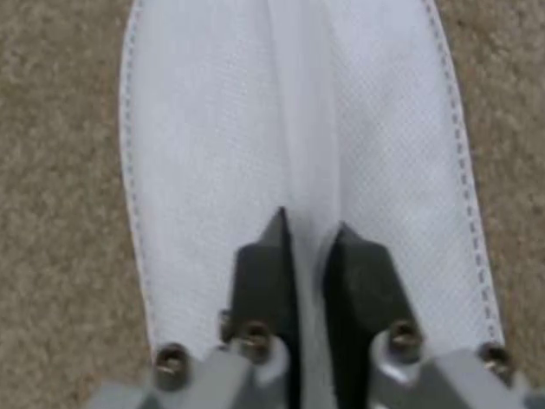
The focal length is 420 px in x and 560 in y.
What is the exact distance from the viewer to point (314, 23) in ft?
0.485

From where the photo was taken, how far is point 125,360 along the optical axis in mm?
124

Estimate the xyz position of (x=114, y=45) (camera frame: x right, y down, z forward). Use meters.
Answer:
(-0.058, -0.044, 0.158)

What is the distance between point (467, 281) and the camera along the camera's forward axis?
0.123 m

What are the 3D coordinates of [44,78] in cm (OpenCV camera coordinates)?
(-8.4, -3.5, 15.7)

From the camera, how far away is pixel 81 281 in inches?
5.22

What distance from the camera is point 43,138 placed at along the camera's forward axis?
0.149 metres

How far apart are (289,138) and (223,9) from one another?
1.74 inches

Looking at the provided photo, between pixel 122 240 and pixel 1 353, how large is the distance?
0.045 m

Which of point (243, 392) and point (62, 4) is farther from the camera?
point (62, 4)

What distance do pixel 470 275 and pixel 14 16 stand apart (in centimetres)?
17.9

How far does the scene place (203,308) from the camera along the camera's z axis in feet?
0.420

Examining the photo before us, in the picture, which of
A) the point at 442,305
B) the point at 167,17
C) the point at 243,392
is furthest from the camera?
the point at 167,17

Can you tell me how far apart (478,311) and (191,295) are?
3.35 inches

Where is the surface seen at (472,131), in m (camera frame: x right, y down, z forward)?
(0.064, -0.017, 0.136)

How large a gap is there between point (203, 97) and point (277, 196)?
38mm

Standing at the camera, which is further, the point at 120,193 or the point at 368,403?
the point at 120,193

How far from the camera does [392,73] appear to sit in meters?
0.142

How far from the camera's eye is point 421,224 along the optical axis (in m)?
0.129

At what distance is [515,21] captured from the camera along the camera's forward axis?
0.147 metres

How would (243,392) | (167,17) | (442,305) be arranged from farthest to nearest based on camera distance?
1. (167,17)
2. (442,305)
3. (243,392)

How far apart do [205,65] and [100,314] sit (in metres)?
0.071
